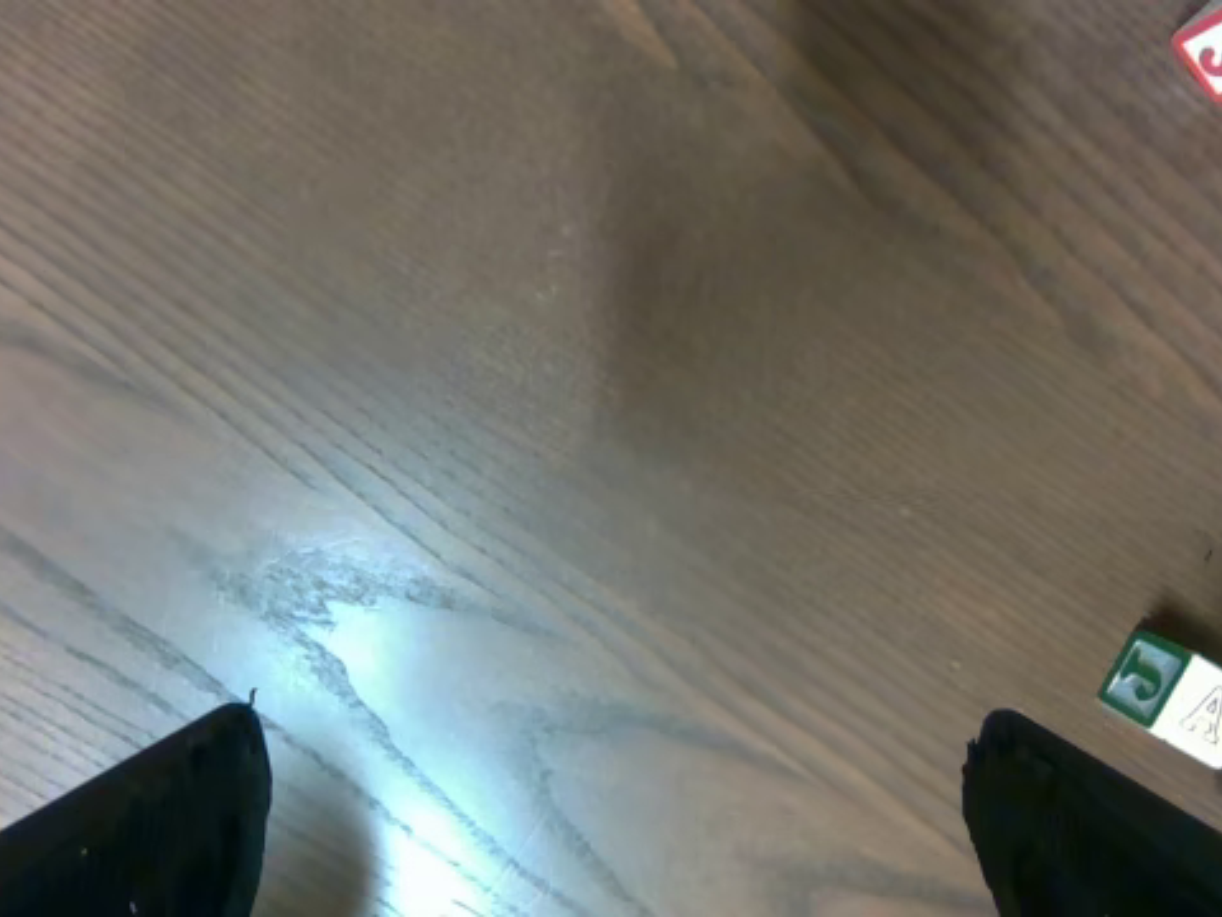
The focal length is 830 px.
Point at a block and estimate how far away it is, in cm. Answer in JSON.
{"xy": [1187, 701], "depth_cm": 26.9}
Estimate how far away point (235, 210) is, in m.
0.262
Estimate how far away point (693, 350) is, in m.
0.278
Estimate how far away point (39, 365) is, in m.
0.261
